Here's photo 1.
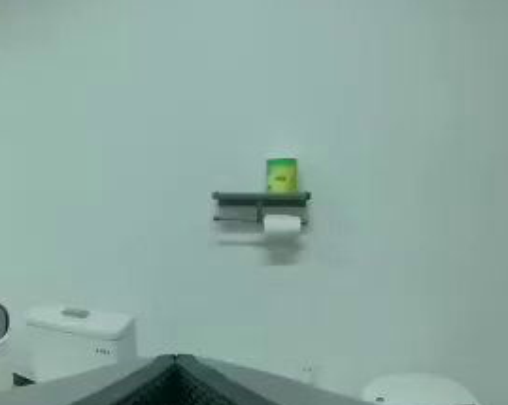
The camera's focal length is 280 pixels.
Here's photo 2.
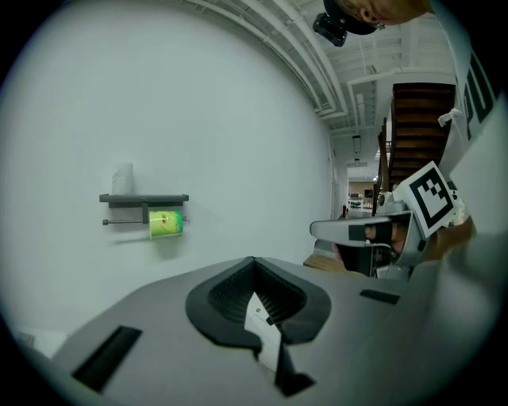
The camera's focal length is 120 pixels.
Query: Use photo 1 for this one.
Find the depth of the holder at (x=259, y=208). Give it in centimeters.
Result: 88.0
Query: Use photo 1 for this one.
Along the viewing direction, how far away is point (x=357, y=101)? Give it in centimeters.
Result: 91.7
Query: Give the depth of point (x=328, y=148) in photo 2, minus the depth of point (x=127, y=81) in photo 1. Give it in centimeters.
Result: 115.1
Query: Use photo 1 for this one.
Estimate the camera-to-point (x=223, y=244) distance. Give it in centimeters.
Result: 97.6
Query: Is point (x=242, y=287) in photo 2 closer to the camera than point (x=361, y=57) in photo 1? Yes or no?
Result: Yes
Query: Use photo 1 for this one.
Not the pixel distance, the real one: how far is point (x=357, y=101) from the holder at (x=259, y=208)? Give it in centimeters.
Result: 47.5
